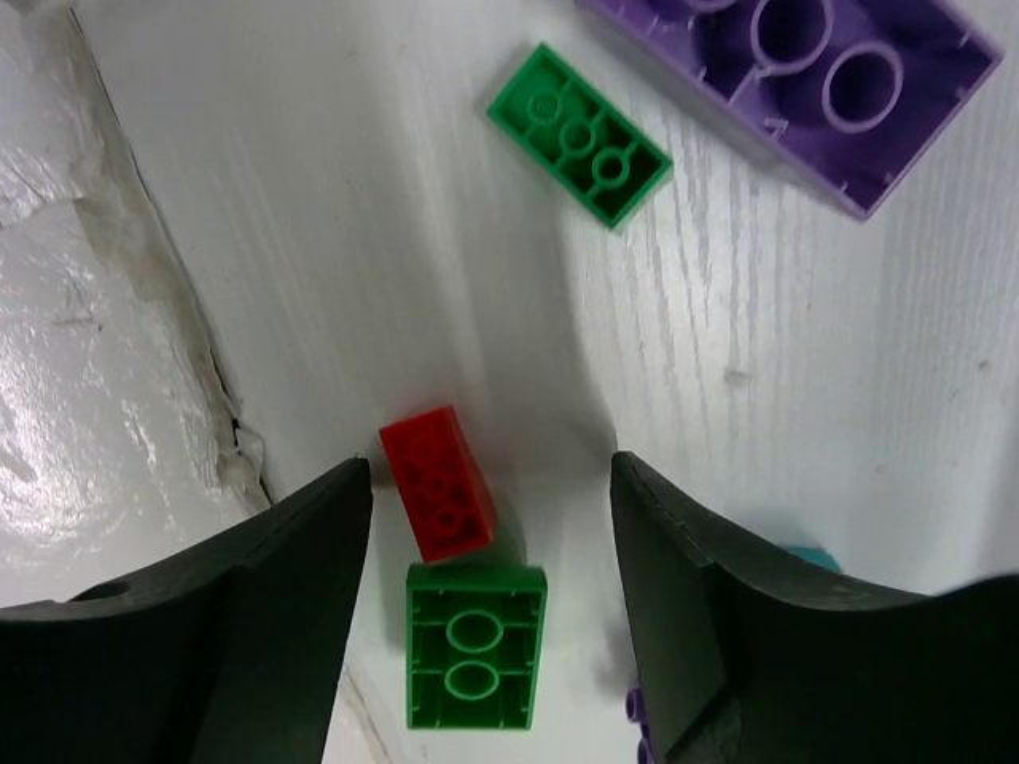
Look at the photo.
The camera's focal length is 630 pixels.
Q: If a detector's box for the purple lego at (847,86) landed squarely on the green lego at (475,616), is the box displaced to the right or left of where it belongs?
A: Left.
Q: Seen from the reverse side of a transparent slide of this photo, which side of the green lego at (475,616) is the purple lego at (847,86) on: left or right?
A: Left.
